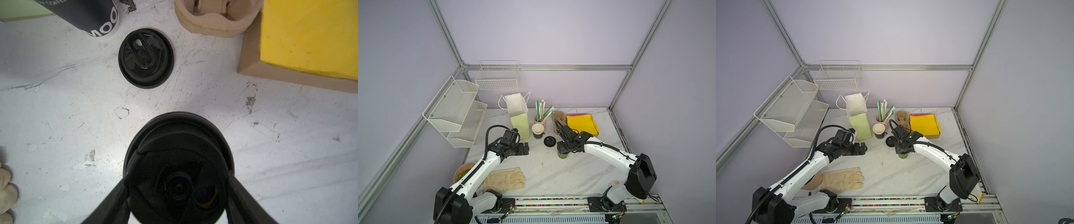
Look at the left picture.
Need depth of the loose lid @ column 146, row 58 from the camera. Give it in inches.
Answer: 7.6 inches, roughly.
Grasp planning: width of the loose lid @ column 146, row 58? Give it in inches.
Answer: I'd estimate 3.3 inches.
